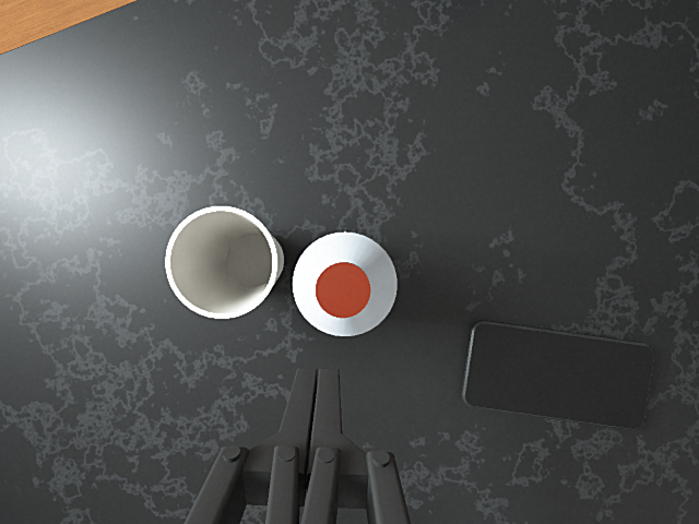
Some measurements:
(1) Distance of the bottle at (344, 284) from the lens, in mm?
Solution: Approx. 232 millimetres
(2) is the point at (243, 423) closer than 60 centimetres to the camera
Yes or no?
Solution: Yes
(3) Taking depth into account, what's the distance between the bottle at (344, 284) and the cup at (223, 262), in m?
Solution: Approx. 0.166 metres
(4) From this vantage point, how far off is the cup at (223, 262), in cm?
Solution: Approx. 36.2 centimetres
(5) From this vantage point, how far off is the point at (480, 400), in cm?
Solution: Approx. 36.3 centimetres
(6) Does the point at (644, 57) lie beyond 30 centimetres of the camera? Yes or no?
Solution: Yes
